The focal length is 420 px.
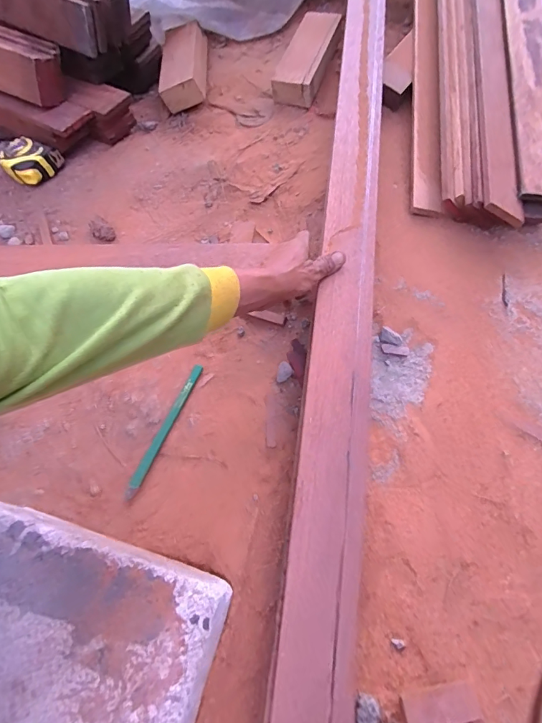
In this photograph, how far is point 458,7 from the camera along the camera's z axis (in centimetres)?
67.8

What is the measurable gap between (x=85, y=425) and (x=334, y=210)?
0.40m

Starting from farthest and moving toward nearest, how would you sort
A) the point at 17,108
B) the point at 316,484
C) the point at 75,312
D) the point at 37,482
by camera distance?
the point at 17,108 → the point at 37,482 → the point at 316,484 → the point at 75,312

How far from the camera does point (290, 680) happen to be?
14.34 inches

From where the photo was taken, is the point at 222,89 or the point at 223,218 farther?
the point at 222,89

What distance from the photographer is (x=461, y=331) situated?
530 mm

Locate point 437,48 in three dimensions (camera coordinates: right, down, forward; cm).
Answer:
(28.2, -53.1, 67.0)

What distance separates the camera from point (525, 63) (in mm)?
627

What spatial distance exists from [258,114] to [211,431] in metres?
0.56

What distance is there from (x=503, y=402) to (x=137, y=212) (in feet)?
1.87

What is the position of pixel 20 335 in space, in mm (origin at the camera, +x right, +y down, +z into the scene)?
(-142, -16, 245)

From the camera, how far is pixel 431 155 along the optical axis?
2.028 feet

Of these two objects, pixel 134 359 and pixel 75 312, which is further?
pixel 134 359

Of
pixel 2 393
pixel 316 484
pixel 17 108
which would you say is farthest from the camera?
pixel 17 108

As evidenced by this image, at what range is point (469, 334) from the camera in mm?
526

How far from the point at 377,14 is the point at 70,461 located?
83.4 cm

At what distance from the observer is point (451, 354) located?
0.52 meters

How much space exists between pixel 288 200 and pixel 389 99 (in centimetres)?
27.6

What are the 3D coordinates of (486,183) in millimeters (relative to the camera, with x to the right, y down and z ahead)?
(286, -236, 533)

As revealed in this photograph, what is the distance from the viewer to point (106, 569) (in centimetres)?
36.1

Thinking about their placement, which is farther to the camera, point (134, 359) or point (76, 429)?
point (76, 429)

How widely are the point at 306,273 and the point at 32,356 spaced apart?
279mm

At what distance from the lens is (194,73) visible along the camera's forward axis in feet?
2.25
